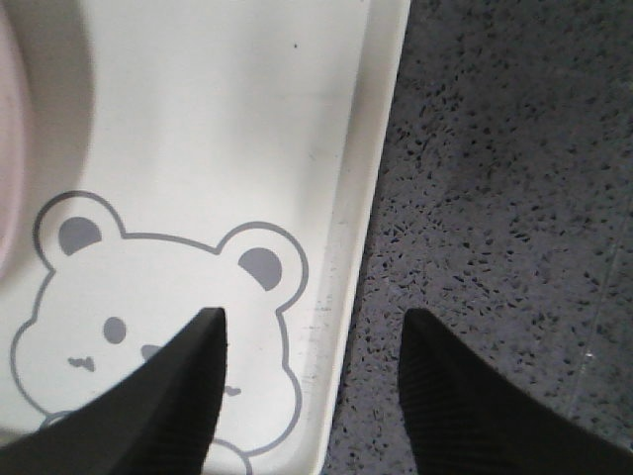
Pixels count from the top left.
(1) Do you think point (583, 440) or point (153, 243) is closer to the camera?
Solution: point (583, 440)
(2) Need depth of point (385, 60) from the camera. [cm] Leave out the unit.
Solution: 17.7
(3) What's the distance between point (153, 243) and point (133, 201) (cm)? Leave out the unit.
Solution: 1.8
